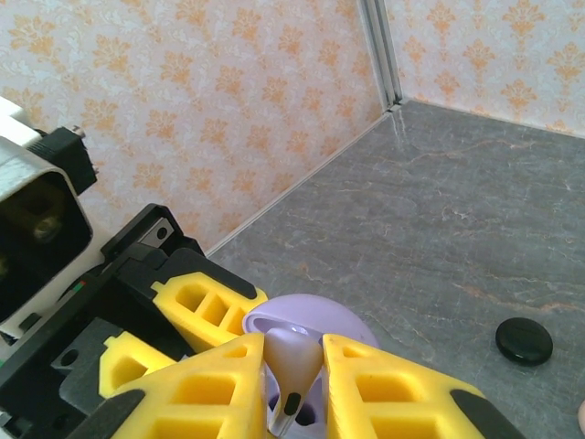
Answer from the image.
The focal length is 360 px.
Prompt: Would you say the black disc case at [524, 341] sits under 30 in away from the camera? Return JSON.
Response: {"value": true}

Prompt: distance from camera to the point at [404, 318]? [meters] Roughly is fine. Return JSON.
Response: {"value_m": 0.44}

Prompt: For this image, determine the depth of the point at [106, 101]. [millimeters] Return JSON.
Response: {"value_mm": 549}

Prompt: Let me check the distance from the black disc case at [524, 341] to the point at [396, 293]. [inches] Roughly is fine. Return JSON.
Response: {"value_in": 6}

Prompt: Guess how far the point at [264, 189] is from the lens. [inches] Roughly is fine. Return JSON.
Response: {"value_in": 31}

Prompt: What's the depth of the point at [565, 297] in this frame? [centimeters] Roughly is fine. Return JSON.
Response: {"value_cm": 39}

